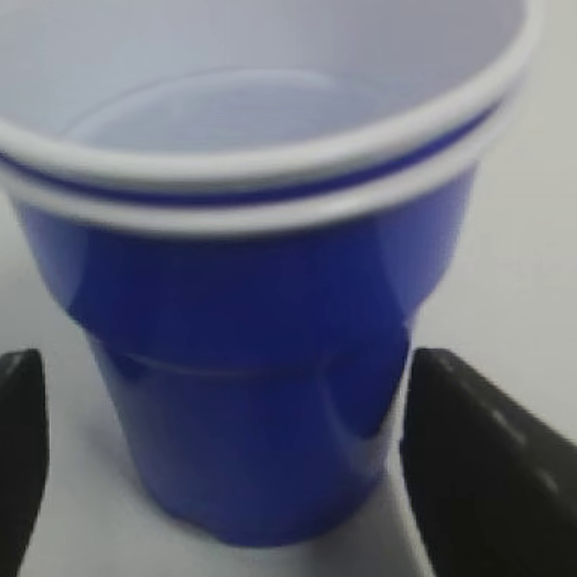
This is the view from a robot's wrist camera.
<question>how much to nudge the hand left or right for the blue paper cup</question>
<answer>0.6 cm to the right</answer>
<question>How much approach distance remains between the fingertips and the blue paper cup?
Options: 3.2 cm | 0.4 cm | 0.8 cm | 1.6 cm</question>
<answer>3.2 cm</answer>
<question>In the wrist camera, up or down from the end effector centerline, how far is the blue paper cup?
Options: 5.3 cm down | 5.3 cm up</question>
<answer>5.3 cm up</answer>
